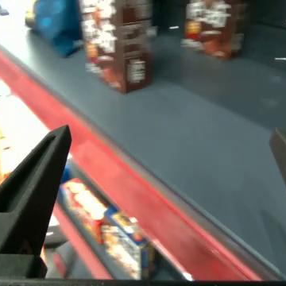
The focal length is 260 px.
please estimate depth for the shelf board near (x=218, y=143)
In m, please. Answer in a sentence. The distance from the camera to the shelf board near (x=218, y=143) is 0.270 m.
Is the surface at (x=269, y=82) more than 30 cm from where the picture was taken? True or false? true
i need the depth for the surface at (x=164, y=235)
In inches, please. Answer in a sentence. From the viewpoint of this photo, the surface at (x=164, y=235) is 8.8 in away.
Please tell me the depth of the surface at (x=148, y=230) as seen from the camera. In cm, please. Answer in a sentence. Looking through the camera, the surface at (x=148, y=230) is about 23.9 cm away.
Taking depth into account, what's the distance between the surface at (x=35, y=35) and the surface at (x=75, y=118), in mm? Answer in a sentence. Measured in 3D, the distance from the surface at (x=35, y=35) to the surface at (x=75, y=118) is 308 mm.
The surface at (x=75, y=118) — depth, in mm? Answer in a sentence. The camera is separated from the surface at (x=75, y=118) by 306 mm.
